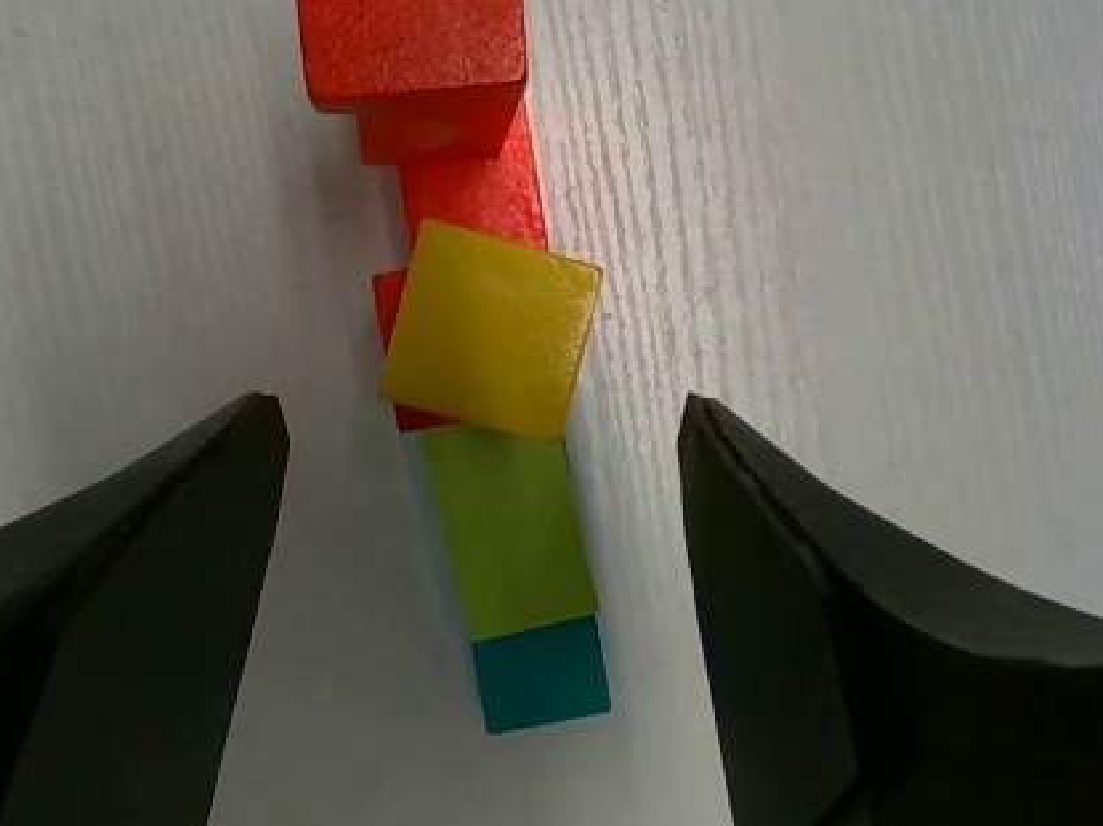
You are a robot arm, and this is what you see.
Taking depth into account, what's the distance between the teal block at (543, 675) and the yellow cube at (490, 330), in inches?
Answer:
approx 3.7 inches
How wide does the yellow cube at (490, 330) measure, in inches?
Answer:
It's about 1.0 inches across.
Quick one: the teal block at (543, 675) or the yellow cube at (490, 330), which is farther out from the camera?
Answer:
The teal block is the farther one.
